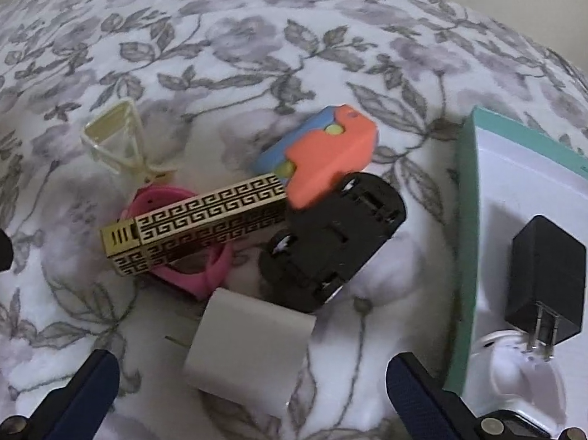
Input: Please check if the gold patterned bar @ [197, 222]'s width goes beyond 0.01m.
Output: Yep
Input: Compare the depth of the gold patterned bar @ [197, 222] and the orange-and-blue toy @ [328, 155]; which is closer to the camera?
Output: The gold patterned bar sits closer.
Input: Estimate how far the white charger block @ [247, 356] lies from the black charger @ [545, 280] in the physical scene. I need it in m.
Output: approx 0.14m
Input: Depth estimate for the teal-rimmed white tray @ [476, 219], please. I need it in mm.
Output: I'd say 132mm.
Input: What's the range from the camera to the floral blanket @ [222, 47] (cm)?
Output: I'd estimate 24cm.
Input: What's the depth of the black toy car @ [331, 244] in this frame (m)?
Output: About 0.14m.
